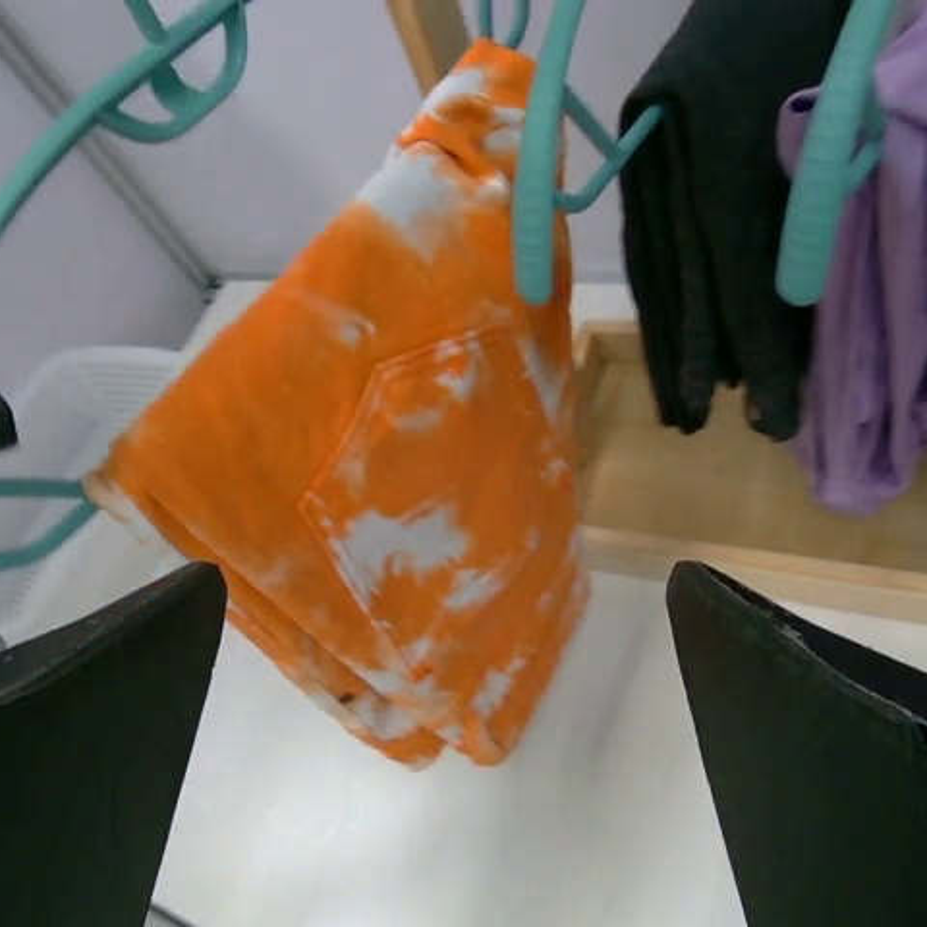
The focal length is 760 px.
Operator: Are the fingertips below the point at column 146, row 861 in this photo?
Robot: no
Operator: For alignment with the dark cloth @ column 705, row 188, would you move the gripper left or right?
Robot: right
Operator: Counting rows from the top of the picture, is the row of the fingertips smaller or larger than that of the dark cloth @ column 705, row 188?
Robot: larger
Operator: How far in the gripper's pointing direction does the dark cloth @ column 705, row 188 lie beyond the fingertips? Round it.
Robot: 9in
